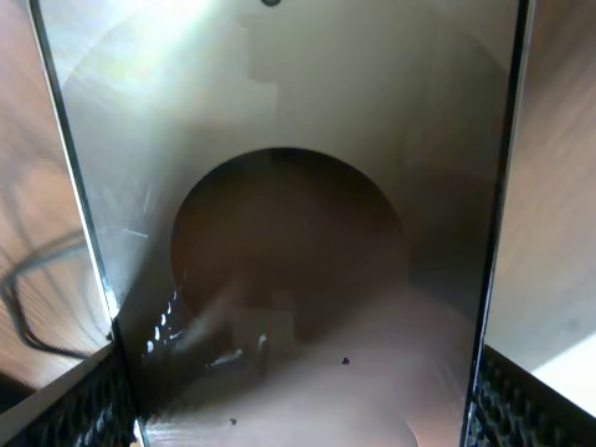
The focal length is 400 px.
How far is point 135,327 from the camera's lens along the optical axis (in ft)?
0.271

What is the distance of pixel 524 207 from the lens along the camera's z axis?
276 millimetres

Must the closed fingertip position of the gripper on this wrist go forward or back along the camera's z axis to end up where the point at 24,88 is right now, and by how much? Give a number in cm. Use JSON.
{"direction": "forward", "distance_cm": 6.5}

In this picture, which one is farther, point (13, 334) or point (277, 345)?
point (13, 334)

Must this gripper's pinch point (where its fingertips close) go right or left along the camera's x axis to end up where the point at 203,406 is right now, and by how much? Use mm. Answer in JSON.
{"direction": "left", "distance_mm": 23}

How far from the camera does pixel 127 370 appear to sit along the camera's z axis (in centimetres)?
8.8

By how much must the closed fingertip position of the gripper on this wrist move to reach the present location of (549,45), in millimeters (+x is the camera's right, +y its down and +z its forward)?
(109, -112, 78)

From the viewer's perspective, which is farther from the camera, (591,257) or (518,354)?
(518,354)

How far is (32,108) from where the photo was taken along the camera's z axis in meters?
0.168

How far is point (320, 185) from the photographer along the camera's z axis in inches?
2.84

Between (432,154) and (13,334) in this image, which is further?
(13,334)

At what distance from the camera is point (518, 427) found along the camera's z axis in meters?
0.079

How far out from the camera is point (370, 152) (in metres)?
0.069

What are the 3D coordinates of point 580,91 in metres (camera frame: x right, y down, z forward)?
(0.141, -0.066, 0.196)

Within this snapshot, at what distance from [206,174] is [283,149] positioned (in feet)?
0.047

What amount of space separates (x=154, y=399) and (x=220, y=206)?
0.159ft

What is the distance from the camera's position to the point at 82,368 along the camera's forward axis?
82 millimetres

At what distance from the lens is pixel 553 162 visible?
0.784ft

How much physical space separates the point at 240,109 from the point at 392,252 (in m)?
0.037

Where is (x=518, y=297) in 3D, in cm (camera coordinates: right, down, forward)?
(23.1, 7.8, 41.5)

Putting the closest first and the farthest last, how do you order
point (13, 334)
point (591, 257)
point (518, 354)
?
point (13, 334) → point (591, 257) → point (518, 354)

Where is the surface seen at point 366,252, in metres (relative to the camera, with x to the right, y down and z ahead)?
(0.013, 0.005, 0.075)

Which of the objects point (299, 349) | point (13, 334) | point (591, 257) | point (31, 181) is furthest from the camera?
point (591, 257)

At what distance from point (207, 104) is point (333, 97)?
2.1 centimetres

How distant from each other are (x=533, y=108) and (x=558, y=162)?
5.7 cm

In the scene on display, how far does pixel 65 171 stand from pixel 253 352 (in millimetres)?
163

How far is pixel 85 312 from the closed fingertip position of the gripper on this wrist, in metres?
0.277
